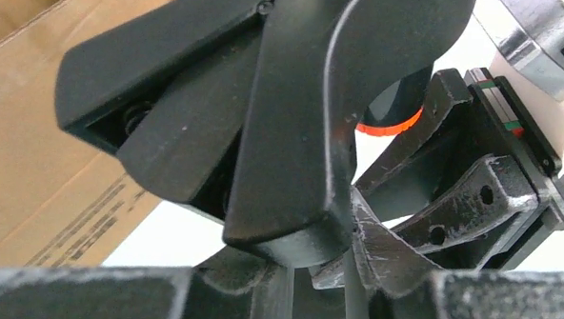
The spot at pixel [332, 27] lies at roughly 75 millimetres from the camera.
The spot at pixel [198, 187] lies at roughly 82 millimetres from the camera.
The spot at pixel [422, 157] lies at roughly 186 millimetres from the camera.
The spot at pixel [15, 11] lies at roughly 403 millimetres from the camera.
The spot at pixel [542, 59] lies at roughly 107 millimetres from the camera.
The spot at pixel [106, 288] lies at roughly 36 millimetres from the camera.
